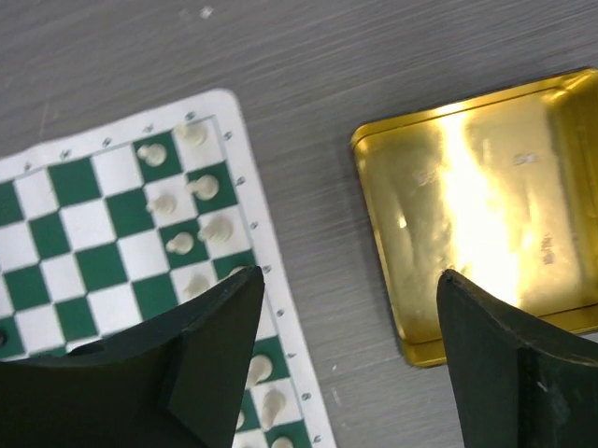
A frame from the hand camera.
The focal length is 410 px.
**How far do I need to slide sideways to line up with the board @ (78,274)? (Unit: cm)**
Best guess: 23.1 cm to the left.

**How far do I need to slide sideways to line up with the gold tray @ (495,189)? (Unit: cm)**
Best guess: 11.2 cm to the right.

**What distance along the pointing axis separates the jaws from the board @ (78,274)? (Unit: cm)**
I'd say 10.6 cm.

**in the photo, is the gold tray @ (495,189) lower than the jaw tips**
No.

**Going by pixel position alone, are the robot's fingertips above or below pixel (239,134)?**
The robot's fingertips appear below pixel (239,134) in the 2D image.

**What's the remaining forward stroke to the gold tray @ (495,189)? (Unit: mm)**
Looks like 141 mm.

